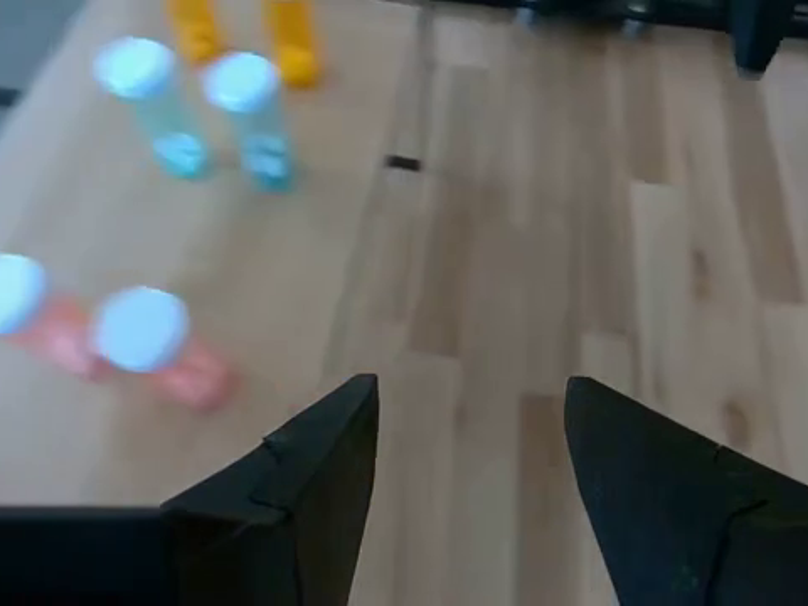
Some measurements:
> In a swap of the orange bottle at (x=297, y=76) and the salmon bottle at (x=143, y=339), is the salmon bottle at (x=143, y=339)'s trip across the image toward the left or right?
right
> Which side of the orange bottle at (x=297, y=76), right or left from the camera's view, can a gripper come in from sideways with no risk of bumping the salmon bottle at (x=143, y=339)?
right
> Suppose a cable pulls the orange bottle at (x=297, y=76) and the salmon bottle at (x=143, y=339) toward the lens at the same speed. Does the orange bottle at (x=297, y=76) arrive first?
no
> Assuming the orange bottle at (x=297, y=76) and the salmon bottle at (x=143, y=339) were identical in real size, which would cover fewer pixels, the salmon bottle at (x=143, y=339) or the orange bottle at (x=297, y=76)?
the orange bottle
